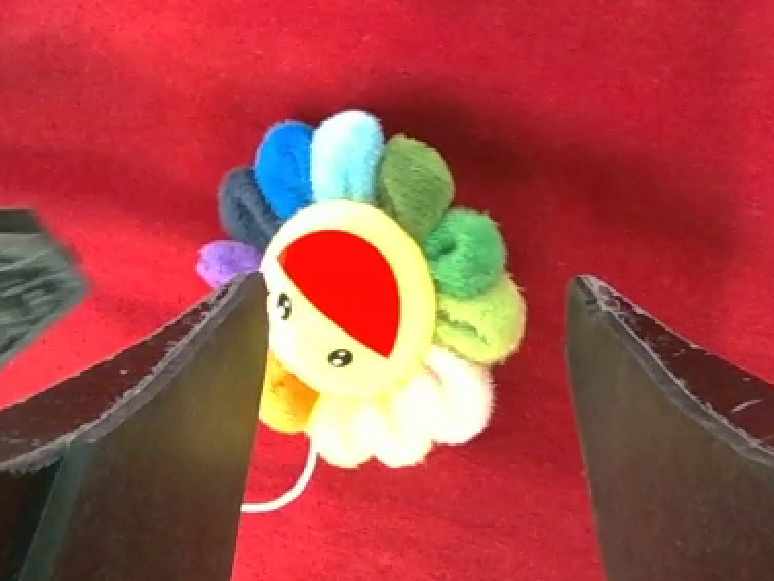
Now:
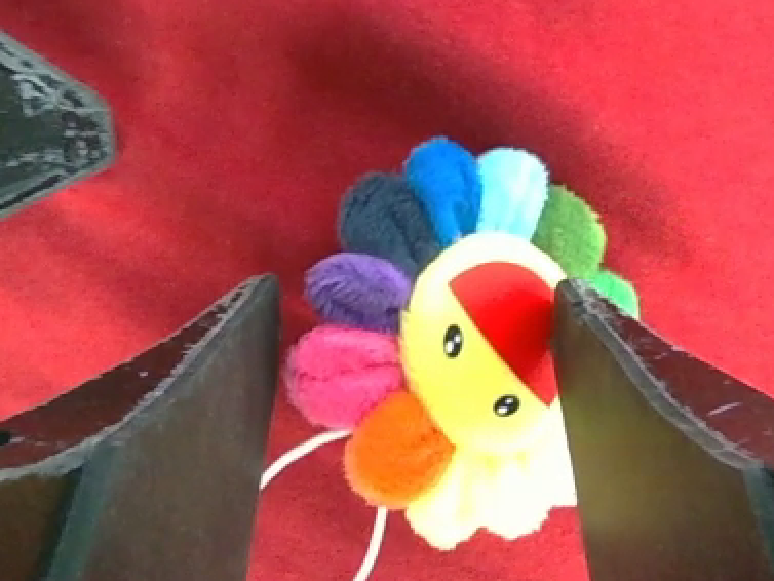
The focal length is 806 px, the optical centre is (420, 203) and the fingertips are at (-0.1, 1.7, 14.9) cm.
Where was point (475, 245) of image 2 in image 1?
[301, 218]
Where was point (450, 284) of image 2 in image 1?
[278, 258]
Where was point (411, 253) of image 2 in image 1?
[261, 232]
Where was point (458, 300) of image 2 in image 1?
[285, 271]
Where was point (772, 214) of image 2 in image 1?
[638, 99]
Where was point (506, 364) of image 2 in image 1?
[333, 322]
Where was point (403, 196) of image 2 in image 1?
[244, 187]
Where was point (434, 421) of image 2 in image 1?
[289, 372]
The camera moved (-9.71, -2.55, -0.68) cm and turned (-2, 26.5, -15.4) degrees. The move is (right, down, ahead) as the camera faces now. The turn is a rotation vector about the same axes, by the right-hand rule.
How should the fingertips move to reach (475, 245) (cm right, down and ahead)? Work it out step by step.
Match in image 1: (301, 218)
Lens distortion: small
Without the rotation = (301, 218) rotated by (2, -26.5, 15.4) degrees = (-132, 93)
Parallax in x = -132 - 475 = -607 px
Pixels from centre = -132 - 420 = -552 px
Depth = (focal length * move right - pixels from centre * move ahead) / parallax = (806 * (-9.71) - (-552) * (-0.68)) / (-607) = (-7826.26 - 375.36) / (-607) = -8201.62 / (-607) = 13.5 cm
Right of the camera = (x - centre x) * depth / focal length = (475 - 420) * 13.5 / 806 = 0.9 cm
Down from the camera = (y - centre y) * depth / focal length = (245 - 203) * 13.5 / 806 = 0.7 cm
Offset = (right, down, depth) - fingertips = (0.9, 0.7, 13.5) - (-0.1, 1.7, 14.9) = (1.0, -1.0, -1.4) cm
Is that point where the fingertips would close? maybe
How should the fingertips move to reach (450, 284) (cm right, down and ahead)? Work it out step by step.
Match in image 1: (278, 258)
Lens distortion: small
Without the rotation = (278, 258) rotated by (2, -26.5, 15.4) degrees = (-179, 132)
Parallax in x = -179 - 450 = -629 px
Pixels from centre = -179 - 420 = -599 px
Depth = (focal length * move right - pixels from centre * move ahead) / parallax = (806 * (-9.71) - (-599) * (-0.68)) / (-629) = (-7826.26 - 407.32) / (-629) = -8233.58 / (-629) = 13.1 cm
Right of the camera = (x - centre x) * depth / focal length = (450 - 420) * 13.1 / 806 = 0.5 cm
Down from the camera = (y - centre y) * depth / focal length = (284 - 203) * 13.1 / 806 = 1.3 cm
Offset = (right, down, depth) - fingertips = (0.5, 1.3, 13.1) - (-0.1, 1.7, 14.9) = (0.6, -0.4, -1.8) cm
Is that point where the fingertips would close? maybe
